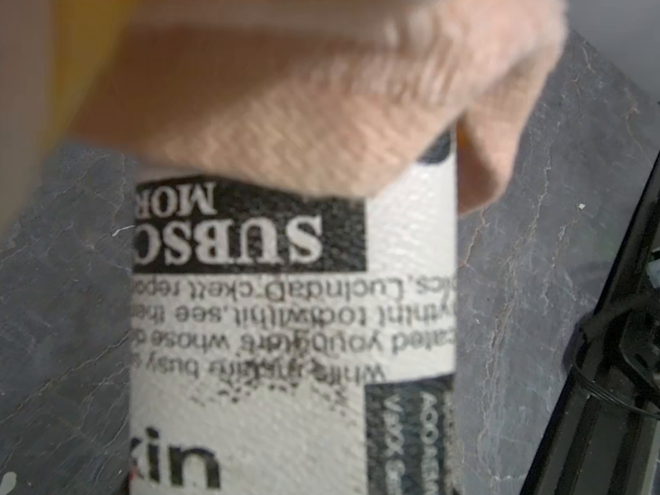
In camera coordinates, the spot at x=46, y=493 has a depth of 14.0 centimetres.
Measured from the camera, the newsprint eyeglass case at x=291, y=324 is 6.1 centimetres away.
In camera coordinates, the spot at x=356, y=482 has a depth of 6.1 centimetres.
